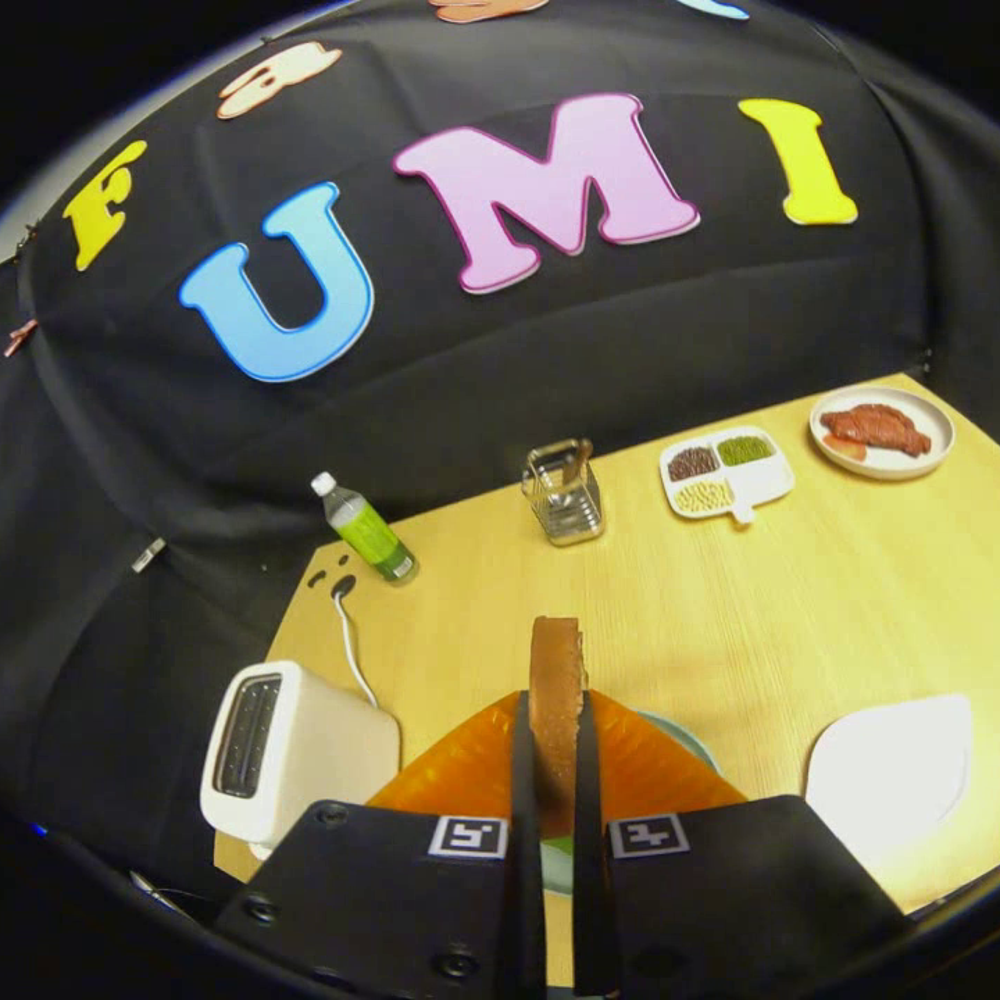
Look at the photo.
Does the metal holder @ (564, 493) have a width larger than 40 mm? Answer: yes
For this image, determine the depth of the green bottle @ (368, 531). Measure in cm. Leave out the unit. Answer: 57.4
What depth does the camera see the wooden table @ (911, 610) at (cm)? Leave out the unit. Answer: 31.1
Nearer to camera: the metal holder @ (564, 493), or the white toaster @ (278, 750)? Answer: white toaster
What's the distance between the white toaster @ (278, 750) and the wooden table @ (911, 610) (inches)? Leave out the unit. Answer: 21.2
